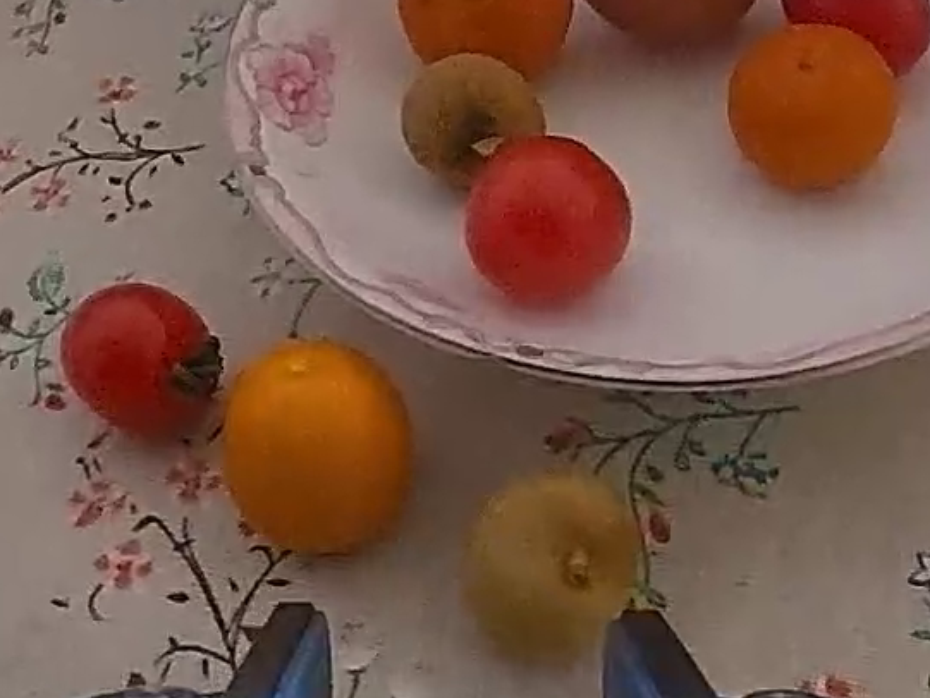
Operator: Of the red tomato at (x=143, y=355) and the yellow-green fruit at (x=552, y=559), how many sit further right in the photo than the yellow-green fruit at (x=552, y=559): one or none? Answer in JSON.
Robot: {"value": "none"}
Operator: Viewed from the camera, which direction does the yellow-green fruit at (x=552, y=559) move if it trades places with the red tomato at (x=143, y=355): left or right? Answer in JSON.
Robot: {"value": "left"}
